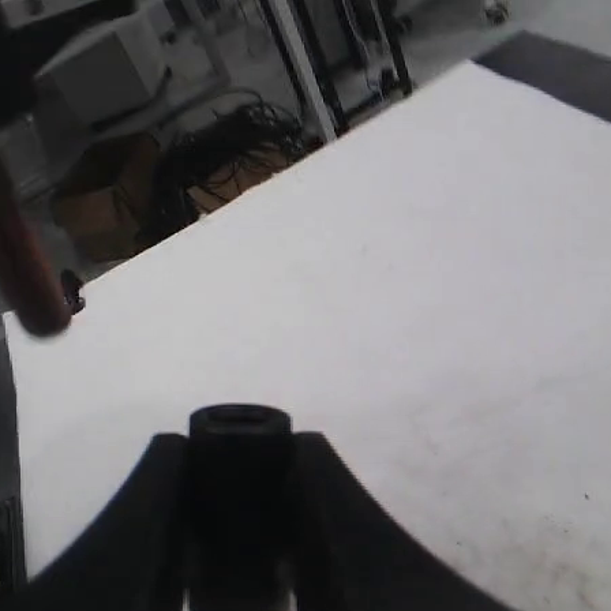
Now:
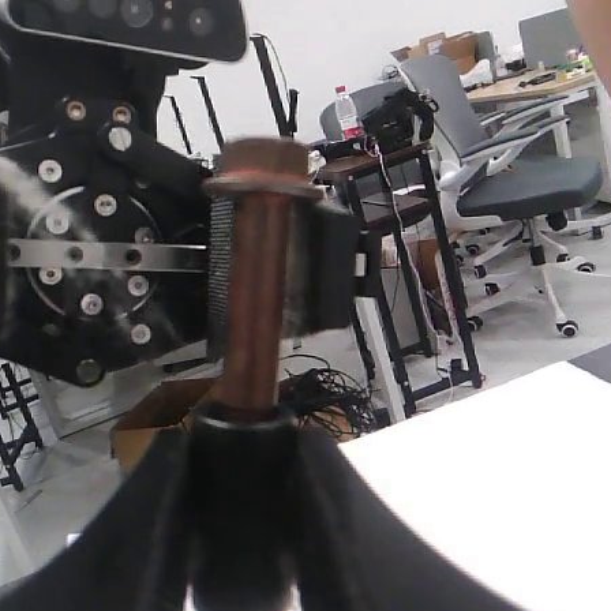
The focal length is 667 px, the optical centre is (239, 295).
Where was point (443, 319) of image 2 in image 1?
[372, 24]
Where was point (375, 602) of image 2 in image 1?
on the gripper
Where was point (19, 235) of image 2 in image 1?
out of view
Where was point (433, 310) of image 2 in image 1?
[360, 16]
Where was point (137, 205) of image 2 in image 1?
moved
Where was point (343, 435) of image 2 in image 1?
[278, 167]
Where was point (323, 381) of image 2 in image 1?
[255, 117]
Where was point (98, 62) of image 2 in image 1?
moved
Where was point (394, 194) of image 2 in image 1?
out of view
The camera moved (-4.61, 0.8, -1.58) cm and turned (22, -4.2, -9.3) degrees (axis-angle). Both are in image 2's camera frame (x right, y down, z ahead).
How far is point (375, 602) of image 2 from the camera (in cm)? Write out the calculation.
Same point in image 1: it moves with the camera, so can't triangulate
Depth ≈ 6.8 cm
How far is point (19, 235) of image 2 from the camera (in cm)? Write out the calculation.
Same point in image 1: out of view, so can't triangulate
Depth ≈ 16.4 cm
